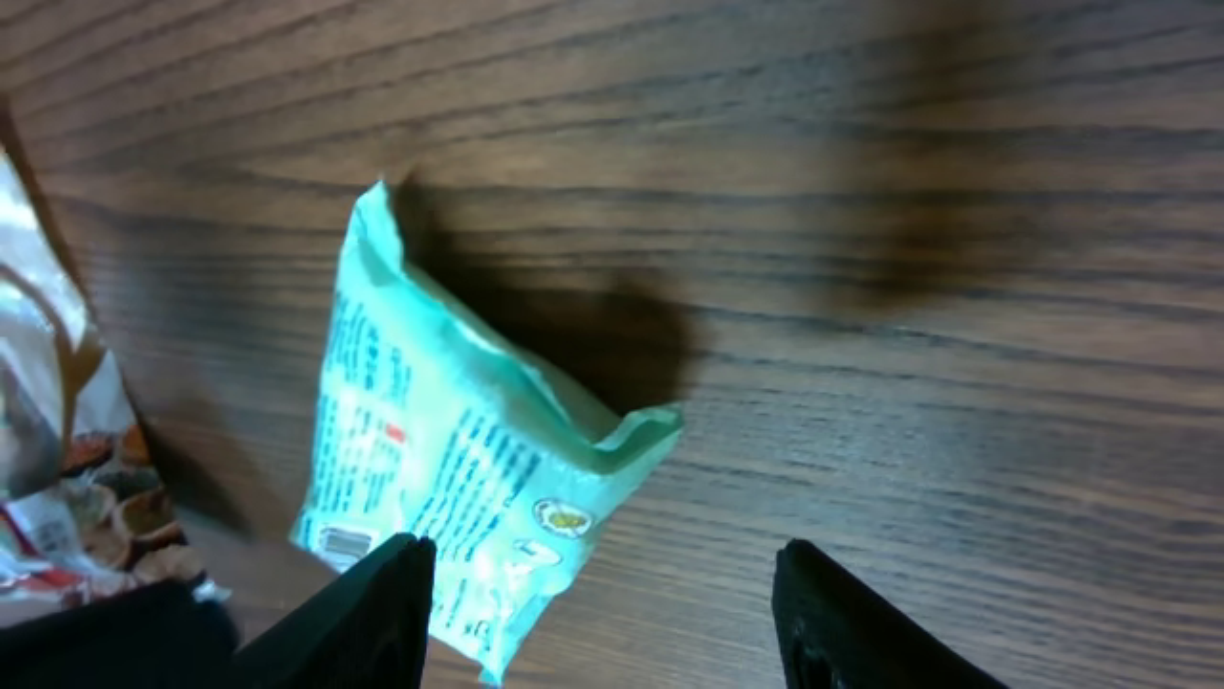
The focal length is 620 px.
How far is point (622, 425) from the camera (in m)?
0.114
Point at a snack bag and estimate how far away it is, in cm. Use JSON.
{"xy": [90, 534], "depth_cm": 20.1}
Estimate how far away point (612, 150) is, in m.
0.114
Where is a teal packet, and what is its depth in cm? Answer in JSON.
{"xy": [479, 458], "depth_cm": 12.3}
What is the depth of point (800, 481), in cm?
13.3
